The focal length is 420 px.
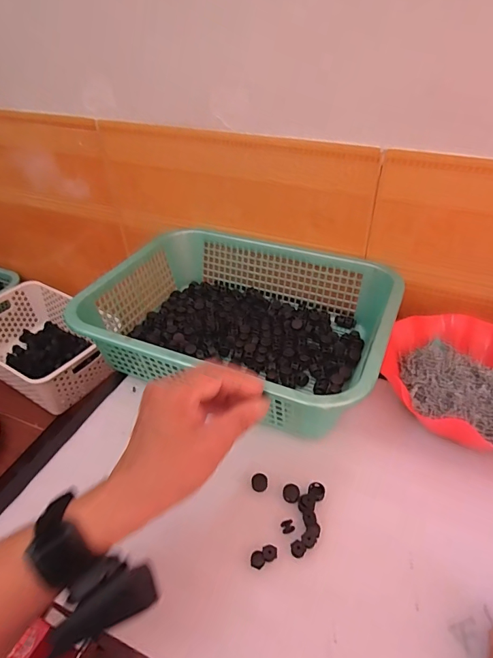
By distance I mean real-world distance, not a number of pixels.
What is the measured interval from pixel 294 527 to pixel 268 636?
0.300 feet

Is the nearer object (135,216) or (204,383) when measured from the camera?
(204,383)

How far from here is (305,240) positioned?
0.652 m

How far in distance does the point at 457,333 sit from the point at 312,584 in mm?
380

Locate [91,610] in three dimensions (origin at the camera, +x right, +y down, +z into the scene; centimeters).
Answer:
(-10.4, 19.0, 28.0)

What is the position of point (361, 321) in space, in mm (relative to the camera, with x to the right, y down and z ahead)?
(175, -11, 631)

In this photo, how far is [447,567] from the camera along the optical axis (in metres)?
0.380

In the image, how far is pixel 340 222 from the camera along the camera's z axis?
2.004ft

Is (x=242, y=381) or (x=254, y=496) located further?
(x=254, y=496)

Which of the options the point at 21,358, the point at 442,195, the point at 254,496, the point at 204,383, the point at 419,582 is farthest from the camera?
the point at 21,358

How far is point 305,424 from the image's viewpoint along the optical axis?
0.482 metres

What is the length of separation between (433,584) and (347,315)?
1.225 feet

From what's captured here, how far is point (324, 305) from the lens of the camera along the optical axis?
65.5cm

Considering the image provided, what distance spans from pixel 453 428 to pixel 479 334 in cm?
21.2

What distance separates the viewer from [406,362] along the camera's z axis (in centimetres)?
54.1

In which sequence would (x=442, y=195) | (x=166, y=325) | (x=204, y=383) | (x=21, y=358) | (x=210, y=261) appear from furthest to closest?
1. (x=21, y=358)
2. (x=210, y=261)
3. (x=166, y=325)
4. (x=442, y=195)
5. (x=204, y=383)

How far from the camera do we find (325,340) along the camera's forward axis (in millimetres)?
595

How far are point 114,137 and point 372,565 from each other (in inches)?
27.60

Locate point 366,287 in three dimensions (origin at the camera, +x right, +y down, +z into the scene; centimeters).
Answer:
(17.7, -6.1, 61.6)

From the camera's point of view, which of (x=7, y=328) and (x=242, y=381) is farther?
(x=7, y=328)

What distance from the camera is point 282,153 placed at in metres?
0.585

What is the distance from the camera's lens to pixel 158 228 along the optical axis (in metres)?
0.784

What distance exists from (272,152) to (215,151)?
98 millimetres
